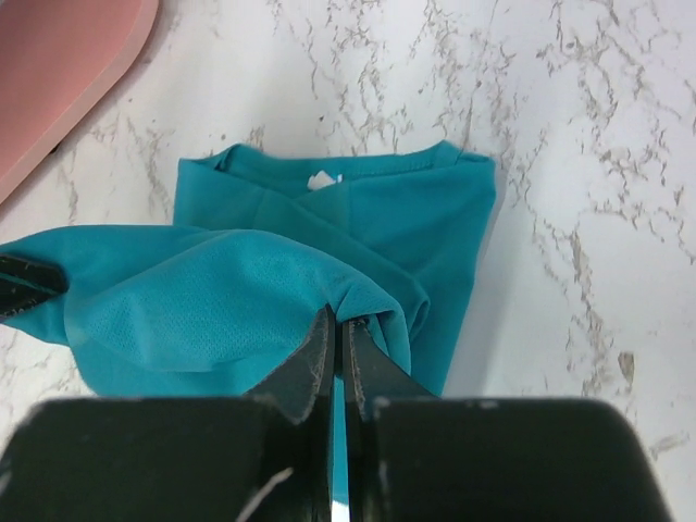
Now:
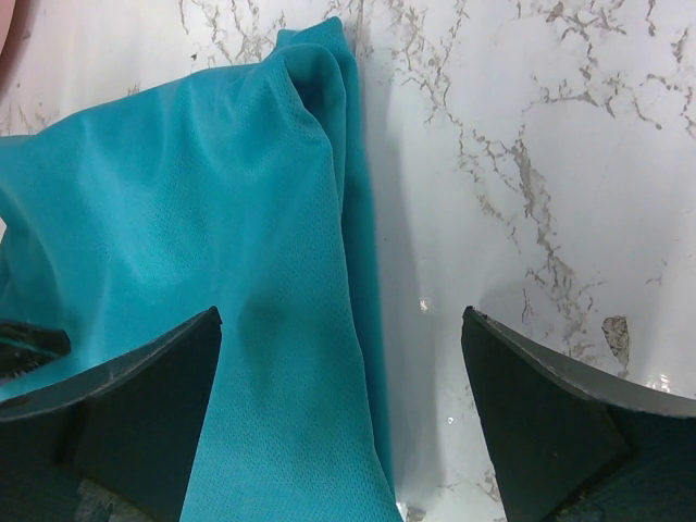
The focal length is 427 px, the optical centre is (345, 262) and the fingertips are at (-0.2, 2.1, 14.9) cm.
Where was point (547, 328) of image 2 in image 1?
[582, 356]
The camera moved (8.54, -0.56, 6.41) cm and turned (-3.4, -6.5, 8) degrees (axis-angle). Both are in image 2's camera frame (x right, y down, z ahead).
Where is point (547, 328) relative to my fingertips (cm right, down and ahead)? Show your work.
In image 1: (582, 356)
Lens distortion: small
With the camera's turn undone = (582, 356) rotated by (3.4, 6.5, -8) degrees = (657, 296)
Disparity in x = 657 - 547 = 110 px
Pixels from centre = 657 - 345 = 312 px
Depth = (focal length · move right - pixels from centre · move ahead) / disparity = (427 · 8.54 - 312 · 6.41) / 110 = (3646.58 - 1999.92) / 110 = 1646.66 / 110 = 15.0 cm
Right of the camera = (x - centre x) · depth / focal length = (547 - 345) · 15.0 / 427 = 7.1 cm
Down from the camera = (y - centre y) · depth / focal length = (328 - 262) · 15.0 / 427 = 2.3 cm
From the fingertips = (right, down, depth) - fingertips = (7.1, 2.3, 15.0) - (-0.2, 2.1, 14.9) = (7.3, 0.2, 0.1) cm
Between the fingers? no
